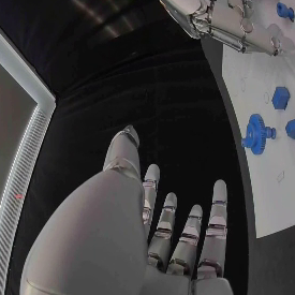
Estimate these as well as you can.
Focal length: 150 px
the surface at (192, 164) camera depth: 0.719 metres
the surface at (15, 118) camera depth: 1.125 metres
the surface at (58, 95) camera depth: 1.706 metres
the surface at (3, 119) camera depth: 0.985 metres
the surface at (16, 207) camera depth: 0.997 metres
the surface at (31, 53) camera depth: 1.175 metres
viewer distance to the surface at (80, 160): 1.014 metres
